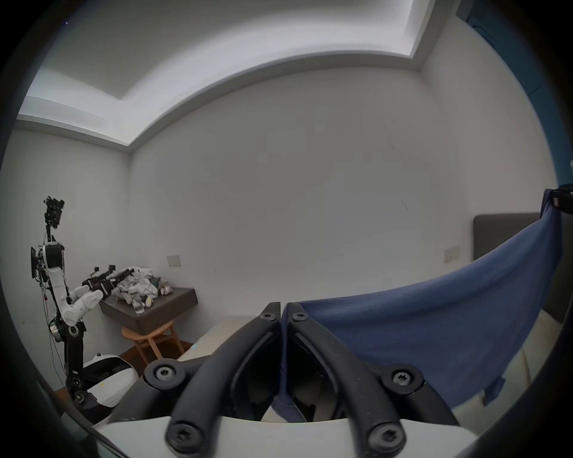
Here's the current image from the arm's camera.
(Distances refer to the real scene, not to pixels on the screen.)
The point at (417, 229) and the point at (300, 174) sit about 83.5 centimetres from each other.
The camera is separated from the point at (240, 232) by 110.8 centimetres.
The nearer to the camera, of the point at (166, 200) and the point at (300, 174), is the point at (300, 174).
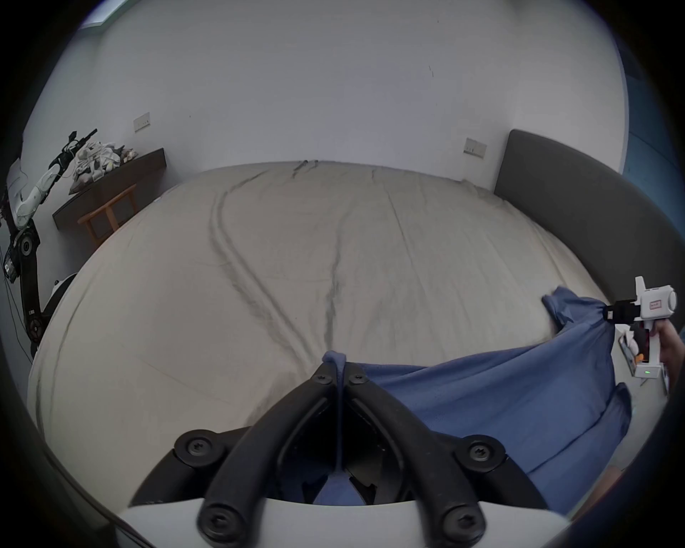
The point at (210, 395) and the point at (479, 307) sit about 42.6 centimetres from each other.
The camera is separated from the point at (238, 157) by 95.1 centimetres.
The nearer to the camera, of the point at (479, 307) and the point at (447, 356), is the point at (447, 356).
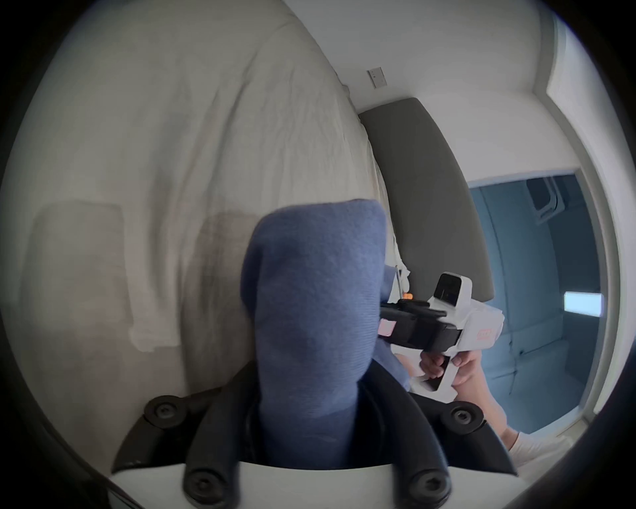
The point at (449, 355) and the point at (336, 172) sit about 30.8 centimetres from each other.
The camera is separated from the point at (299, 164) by 15.3 centimetres.
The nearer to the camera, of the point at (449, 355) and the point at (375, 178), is the point at (449, 355).
